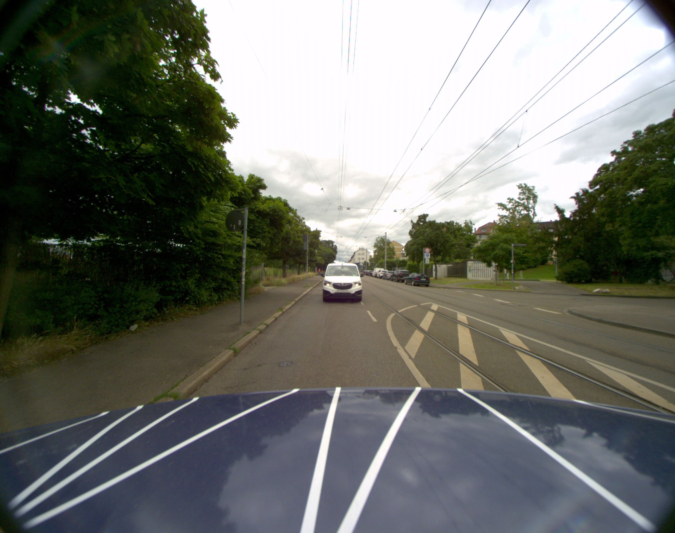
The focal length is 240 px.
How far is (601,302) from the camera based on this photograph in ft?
40.9

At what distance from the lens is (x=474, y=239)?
7611 cm

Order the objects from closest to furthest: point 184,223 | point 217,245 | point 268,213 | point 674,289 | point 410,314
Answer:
point 184,223
point 217,245
point 410,314
point 268,213
point 674,289

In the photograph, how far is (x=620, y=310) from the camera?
9580mm

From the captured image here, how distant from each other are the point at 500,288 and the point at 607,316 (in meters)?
12.9

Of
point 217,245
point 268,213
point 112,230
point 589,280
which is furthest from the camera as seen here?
point 589,280

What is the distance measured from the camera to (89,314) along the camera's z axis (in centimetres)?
426

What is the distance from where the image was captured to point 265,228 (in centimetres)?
1004

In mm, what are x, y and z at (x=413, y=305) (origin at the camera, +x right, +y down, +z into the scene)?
(3461, 1663, 10967)

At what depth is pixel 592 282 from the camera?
2305 centimetres

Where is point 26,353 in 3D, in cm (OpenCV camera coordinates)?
(-438, 118, 333)

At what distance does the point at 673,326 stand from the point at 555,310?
11.5 feet

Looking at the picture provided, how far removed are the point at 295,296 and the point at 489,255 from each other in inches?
728

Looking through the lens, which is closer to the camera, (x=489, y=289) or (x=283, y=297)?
(x=283, y=297)

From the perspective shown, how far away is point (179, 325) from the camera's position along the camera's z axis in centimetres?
609

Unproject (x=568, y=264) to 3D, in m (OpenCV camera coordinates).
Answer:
(22.34, -0.46, 23.01)

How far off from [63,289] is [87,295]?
35 centimetres

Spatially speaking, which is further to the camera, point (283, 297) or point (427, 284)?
point (427, 284)

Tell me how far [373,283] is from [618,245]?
72.0 feet

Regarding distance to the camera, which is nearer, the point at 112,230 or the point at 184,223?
the point at 112,230

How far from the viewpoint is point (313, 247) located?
91.0 ft

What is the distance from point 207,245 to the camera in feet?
21.5

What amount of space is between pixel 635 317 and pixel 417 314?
705 cm
